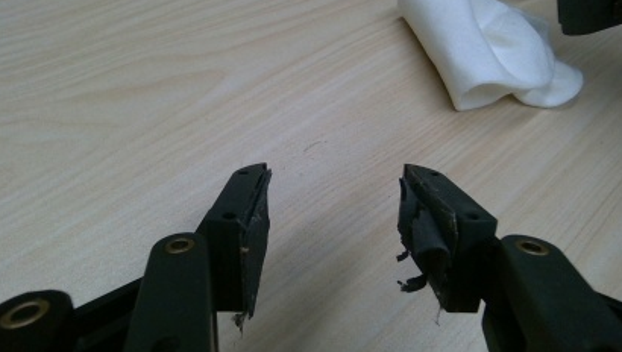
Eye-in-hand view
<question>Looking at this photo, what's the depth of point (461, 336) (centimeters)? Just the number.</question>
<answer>11.5</answer>
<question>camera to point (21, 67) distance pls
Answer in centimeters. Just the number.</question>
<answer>14.7</answer>
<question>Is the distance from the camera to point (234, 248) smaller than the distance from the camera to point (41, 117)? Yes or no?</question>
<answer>Yes.</answer>
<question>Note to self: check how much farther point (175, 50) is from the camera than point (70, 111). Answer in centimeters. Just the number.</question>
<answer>2.6</answer>
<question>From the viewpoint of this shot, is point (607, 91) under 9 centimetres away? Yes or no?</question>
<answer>No.</answer>
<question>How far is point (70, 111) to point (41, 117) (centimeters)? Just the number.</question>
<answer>1.1</answer>
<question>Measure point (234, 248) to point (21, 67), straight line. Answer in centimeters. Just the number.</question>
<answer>15.3</answer>
